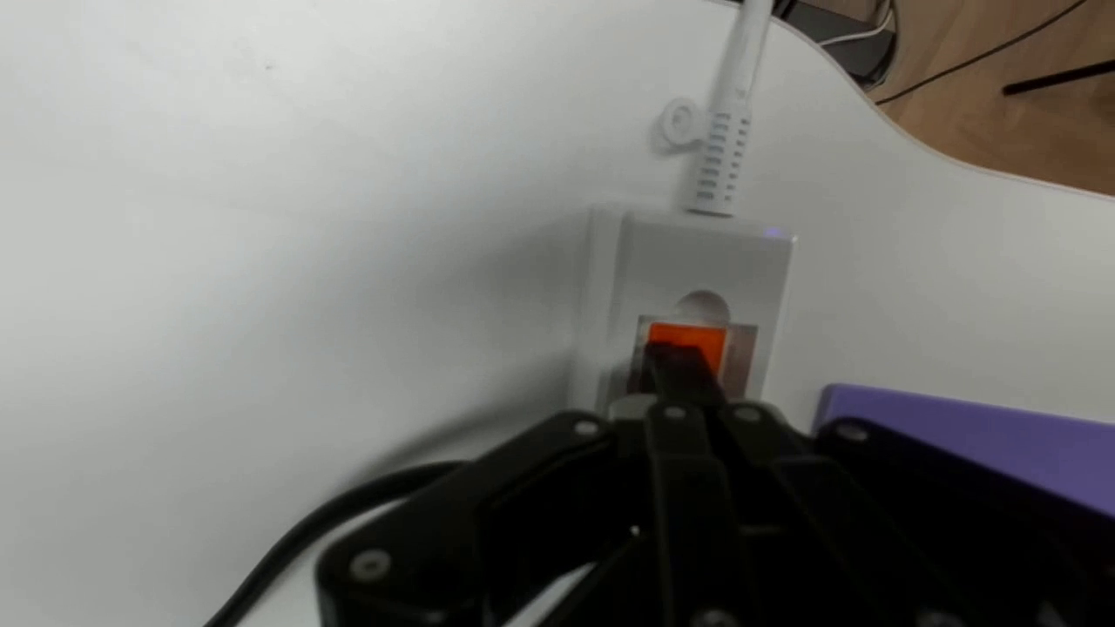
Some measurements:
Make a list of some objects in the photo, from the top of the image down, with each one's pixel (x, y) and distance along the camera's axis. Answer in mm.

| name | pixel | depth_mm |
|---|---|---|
| white power strip | [647, 269] | 167 |
| purple box | [1072, 459] | 252 |

